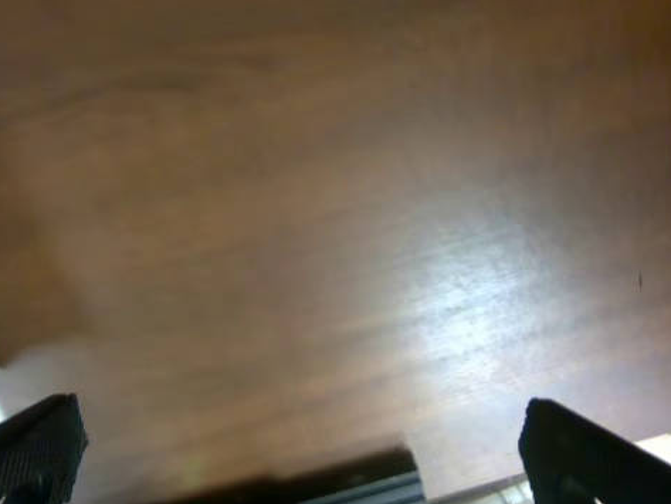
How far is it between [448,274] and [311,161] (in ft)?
0.42

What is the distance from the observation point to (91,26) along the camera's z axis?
9.72 inches

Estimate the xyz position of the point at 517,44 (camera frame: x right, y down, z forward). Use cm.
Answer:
(10.8, -12.4, 28.4)

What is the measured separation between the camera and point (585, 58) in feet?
0.96

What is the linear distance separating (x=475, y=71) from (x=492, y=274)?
13.8 cm

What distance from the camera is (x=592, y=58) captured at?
0.962 feet

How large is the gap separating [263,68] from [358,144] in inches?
2.88

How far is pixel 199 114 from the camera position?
0.27 metres

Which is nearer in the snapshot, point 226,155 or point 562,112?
point 226,155

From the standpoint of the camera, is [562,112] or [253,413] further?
[253,413]

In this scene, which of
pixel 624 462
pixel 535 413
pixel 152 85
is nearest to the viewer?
pixel 624 462

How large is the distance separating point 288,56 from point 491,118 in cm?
13.2

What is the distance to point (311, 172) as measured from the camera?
29.3 centimetres

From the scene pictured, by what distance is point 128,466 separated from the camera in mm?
352

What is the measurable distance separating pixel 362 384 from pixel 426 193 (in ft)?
0.50

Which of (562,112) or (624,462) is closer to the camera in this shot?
(624,462)

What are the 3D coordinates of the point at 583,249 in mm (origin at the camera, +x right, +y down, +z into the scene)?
(175, -2, 339)

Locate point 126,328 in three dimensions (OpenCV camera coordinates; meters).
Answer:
(-0.147, 0.054, 0.312)

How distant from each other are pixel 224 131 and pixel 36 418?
22.6 cm

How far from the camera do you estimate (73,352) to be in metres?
0.31

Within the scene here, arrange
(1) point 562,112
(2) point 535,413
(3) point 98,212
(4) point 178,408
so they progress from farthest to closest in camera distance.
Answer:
1. (4) point 178,408
2. (1) point 562,112
3. (3) point 98,212
4. (2) point 535,413

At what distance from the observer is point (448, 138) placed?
29.8 cm

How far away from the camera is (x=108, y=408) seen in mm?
332
